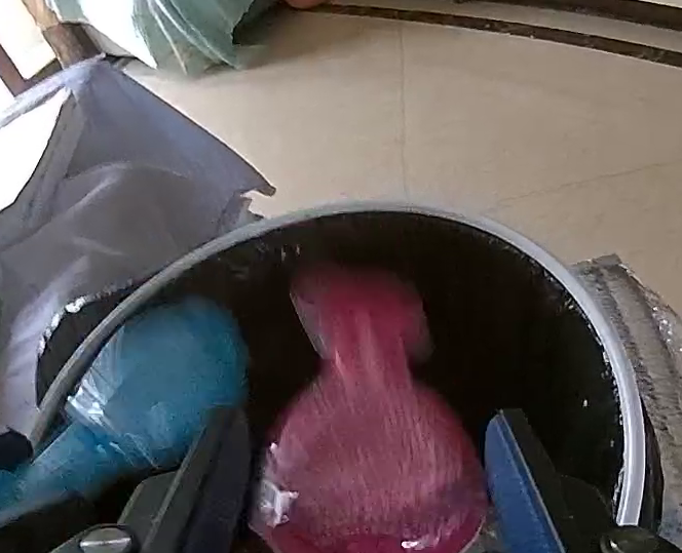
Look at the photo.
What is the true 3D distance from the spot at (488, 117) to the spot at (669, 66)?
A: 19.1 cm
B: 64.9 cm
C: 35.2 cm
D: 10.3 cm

C

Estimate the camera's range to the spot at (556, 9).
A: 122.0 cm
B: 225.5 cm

A

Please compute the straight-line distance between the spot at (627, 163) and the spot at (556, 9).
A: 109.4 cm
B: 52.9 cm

B

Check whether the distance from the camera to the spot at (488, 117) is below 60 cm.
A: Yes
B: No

B

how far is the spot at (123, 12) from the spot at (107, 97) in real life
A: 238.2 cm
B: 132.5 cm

B

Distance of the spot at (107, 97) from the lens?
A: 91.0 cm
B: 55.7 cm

B

